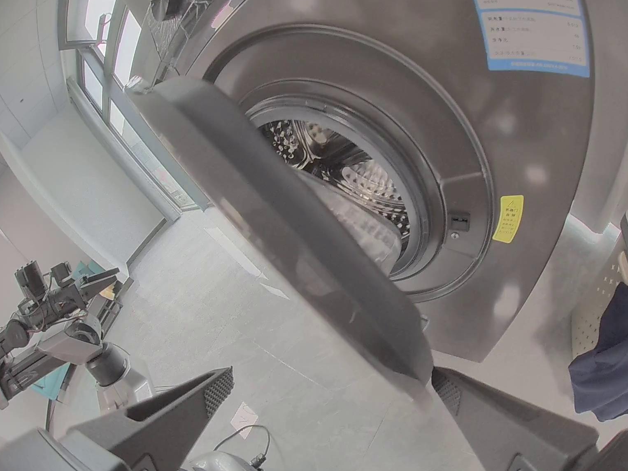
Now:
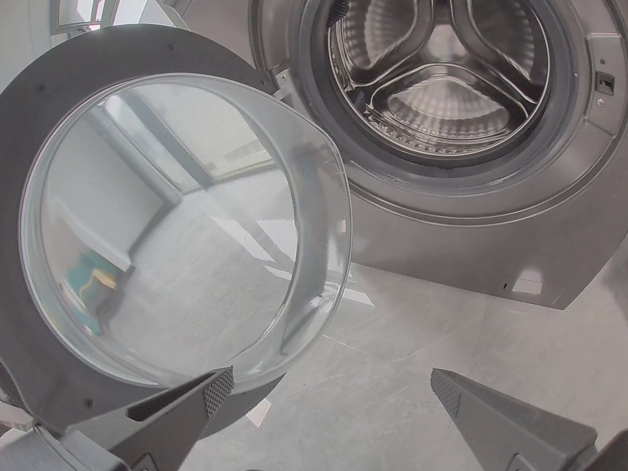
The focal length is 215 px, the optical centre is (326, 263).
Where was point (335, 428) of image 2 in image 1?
[285, 437]
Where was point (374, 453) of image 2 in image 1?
[311, 459]
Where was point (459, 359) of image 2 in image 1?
[382, 394]
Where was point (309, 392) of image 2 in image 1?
[269, 408]
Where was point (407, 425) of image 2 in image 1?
[337, 441]
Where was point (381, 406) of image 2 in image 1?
[319, 424]
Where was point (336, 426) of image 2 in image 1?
[286, 436]
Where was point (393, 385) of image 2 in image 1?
[329, 409]
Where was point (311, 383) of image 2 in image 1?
[271, 401]
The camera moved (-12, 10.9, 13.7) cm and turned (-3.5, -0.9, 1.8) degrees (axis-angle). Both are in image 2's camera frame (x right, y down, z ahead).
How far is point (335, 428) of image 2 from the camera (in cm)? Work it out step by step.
Match in image 1: (285, 437)
Lens distortion: too large to triangulate
Depth: about 43.0 cm
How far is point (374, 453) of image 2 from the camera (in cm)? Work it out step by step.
Match in image 1: (311, 459)
Lens distortion: too large to triangulate
Depth: about 36.4 cm
